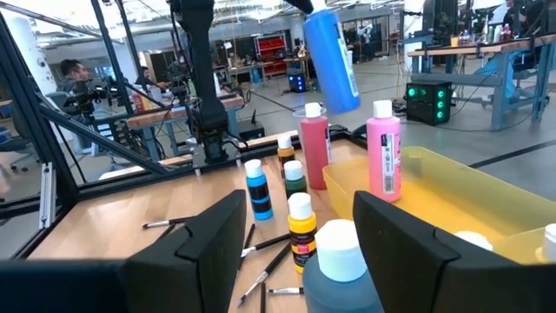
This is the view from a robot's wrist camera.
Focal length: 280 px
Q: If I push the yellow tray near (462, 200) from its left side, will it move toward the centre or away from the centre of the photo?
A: away from the centre
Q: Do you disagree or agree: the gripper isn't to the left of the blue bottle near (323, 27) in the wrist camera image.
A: disagree
